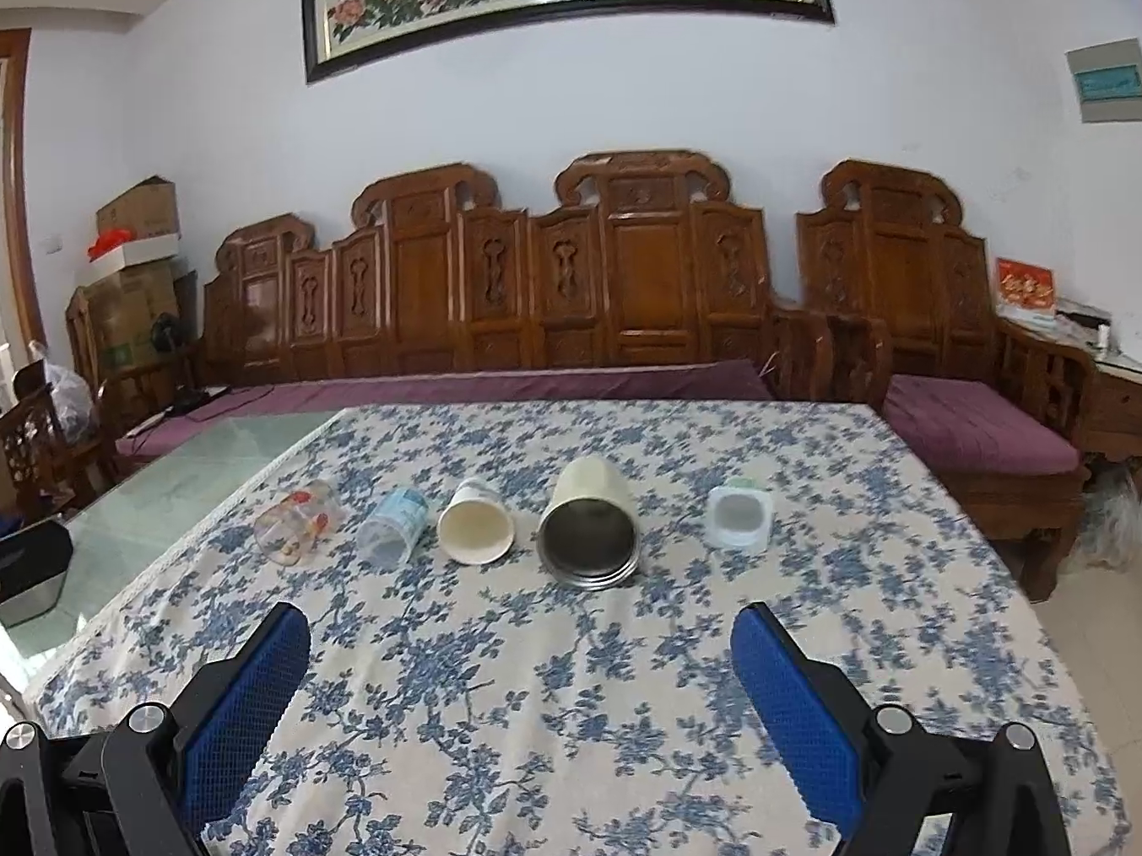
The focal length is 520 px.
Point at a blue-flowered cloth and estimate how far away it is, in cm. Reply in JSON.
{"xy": [521, 777], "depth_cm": 28.7}
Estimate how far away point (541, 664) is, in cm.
38.0
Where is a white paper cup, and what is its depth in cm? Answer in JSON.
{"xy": [473, 526], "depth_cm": 49.9}
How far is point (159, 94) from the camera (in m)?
1.536
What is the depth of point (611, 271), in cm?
143.6
